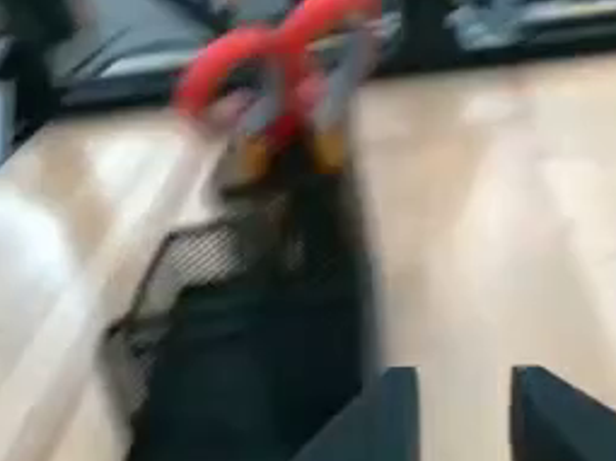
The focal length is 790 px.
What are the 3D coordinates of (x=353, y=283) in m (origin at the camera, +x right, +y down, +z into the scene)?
(0.018, 0.020, 0.293)

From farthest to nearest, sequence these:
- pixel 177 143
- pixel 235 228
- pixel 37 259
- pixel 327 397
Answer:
pixel 177 143 → pixel 37 259 → pixel 327 397 → pixel 235 228

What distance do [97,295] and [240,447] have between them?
16.9 cm

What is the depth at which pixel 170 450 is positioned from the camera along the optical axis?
315 mm

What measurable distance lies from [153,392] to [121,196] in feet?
0.877

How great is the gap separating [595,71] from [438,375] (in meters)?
0.393

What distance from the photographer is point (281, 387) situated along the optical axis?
1.037 ft

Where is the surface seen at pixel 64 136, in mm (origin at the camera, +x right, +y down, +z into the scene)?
(-208, -81, 702)

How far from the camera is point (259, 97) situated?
25.0 centimetres

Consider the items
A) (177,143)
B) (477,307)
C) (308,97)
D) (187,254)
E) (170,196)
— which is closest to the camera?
(308,97)

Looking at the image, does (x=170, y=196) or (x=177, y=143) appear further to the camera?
(x=177, y=143)

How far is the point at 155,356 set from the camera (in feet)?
1.021

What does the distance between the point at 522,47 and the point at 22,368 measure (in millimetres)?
475

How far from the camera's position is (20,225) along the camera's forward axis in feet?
1.800

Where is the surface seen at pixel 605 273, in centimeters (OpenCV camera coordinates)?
(14.6, 2.1, 37.1)

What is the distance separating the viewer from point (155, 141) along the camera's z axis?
2.134 feet

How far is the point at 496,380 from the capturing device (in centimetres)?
31.9

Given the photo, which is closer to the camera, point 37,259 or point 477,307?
point 477,307

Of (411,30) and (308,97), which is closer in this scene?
(308,97)

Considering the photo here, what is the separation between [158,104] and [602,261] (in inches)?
18.23

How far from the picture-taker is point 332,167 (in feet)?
0.892

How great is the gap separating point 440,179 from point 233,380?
0.233 metres

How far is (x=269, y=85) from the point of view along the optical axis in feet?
0.805
